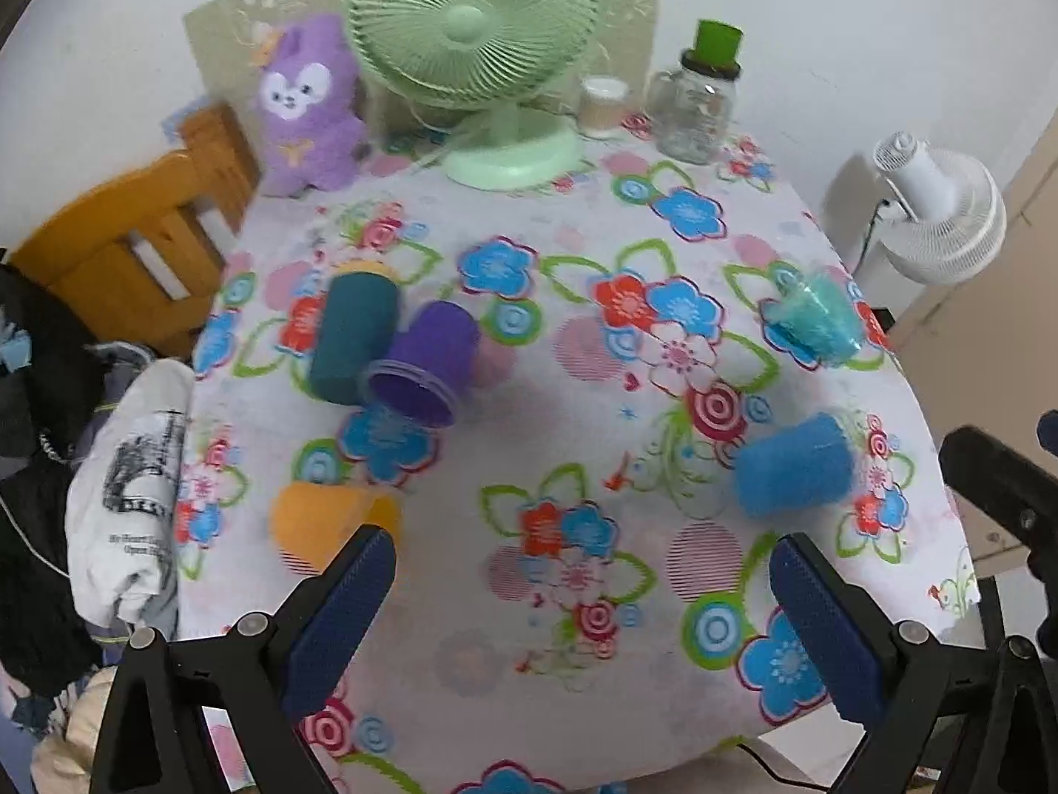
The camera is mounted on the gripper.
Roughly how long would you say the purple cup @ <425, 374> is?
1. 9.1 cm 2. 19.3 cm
1. 9.1 cm

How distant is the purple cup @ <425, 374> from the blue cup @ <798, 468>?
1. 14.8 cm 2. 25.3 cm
2. 25.3 cm

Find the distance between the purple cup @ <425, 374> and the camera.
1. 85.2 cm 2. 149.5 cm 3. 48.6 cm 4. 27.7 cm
4. 27.7 cm

